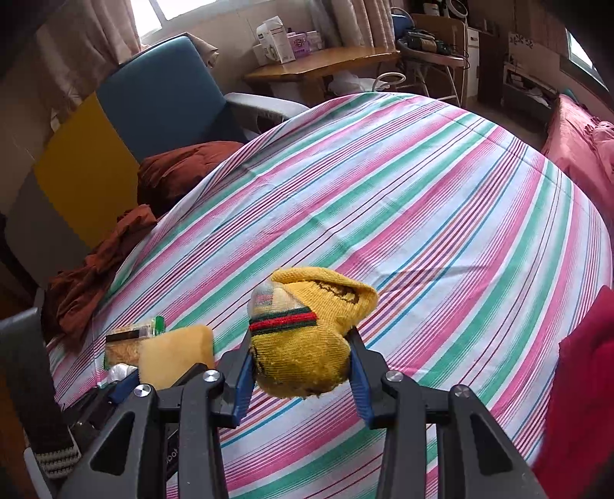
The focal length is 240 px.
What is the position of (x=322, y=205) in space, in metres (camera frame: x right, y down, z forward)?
(0.023, -0.069, 0.253)

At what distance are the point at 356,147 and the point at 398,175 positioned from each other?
0.082 metres

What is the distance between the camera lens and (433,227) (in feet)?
0.667

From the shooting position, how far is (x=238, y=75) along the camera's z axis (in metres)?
0.807

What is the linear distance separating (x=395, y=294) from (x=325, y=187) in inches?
5.97

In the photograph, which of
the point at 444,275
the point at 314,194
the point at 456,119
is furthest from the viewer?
the point at 456,119

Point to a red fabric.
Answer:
[580,384]

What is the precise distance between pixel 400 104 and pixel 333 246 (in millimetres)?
350

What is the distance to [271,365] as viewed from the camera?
94 millimetres

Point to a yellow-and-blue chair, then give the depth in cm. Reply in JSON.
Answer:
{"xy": [154, 108], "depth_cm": 53.4}

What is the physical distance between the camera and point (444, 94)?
106.7cm

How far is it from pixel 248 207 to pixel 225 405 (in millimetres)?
252

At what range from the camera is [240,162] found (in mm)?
329

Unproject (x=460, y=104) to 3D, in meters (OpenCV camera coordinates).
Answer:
(1.124, -1.160, 1.075)

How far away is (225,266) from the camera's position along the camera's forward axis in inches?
9.67

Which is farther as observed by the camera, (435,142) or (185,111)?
(185,111)

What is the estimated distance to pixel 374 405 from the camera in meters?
0.066

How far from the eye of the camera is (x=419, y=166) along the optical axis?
249mm

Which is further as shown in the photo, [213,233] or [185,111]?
[185,111]
